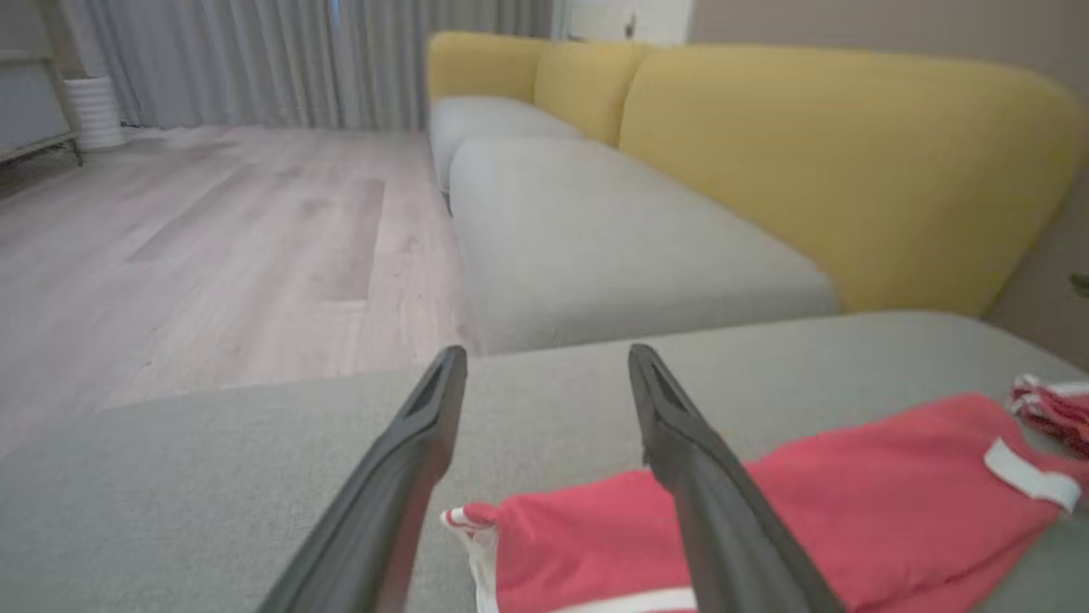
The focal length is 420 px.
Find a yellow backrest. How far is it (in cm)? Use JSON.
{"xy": [897, 158], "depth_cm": 62.1}
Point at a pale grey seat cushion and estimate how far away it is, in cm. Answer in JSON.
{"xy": [607, 256], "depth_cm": 61.9}
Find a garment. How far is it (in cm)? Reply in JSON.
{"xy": [909, 522], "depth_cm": 23.2}
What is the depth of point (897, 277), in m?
0.650
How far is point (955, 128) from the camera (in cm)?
55.5
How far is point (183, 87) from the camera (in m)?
2.663
